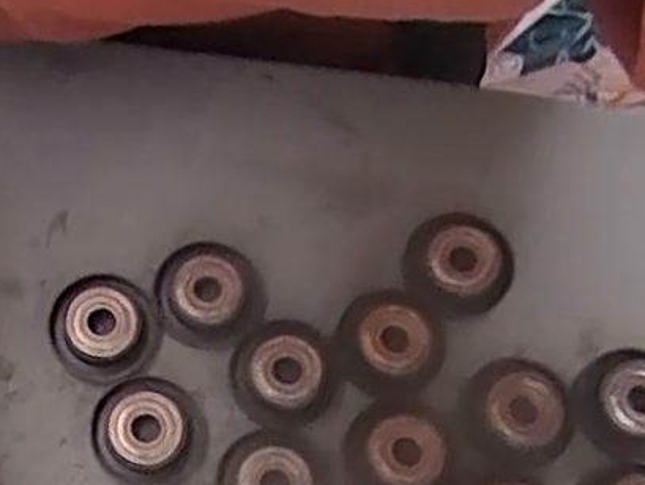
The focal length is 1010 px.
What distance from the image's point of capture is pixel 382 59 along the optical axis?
1.282 ft

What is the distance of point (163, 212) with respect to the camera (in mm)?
323

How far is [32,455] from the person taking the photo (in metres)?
0.288

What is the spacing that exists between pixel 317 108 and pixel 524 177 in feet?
0.230

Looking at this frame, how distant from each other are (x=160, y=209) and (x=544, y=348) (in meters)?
0.126

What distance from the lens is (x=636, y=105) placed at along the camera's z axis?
582mm

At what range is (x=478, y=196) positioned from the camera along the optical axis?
0.346 m

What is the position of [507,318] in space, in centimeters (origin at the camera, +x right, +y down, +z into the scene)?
(5.5, 2.4, 33.2)

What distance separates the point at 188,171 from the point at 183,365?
2.56 inches

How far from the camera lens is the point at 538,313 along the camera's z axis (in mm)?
334

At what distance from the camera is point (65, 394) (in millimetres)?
296

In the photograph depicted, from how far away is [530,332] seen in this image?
1.087 ft

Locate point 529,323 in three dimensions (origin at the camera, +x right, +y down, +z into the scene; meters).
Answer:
(0.062, 0.026, 0.332)

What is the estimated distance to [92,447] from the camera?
11.44 inches

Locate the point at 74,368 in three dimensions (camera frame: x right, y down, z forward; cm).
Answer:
(-7.5, 3.8, 29.8)

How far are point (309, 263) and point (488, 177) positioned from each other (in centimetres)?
6.6

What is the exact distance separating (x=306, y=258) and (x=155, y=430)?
7.5cm
